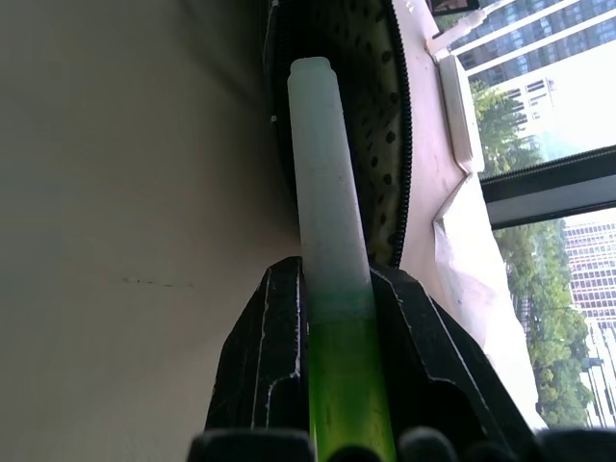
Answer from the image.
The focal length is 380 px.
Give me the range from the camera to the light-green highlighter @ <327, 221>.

Around 9.0 centimeters.

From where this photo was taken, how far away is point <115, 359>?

Around 11.2 centimeters.

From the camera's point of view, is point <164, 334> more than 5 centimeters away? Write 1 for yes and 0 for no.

1

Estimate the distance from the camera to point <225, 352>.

Around 6.5 centimeters.

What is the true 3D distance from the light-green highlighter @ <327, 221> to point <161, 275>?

Around 7.0 centimeters.

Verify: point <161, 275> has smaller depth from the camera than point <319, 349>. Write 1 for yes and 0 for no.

0

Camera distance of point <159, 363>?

Around 12.2 centimeters.

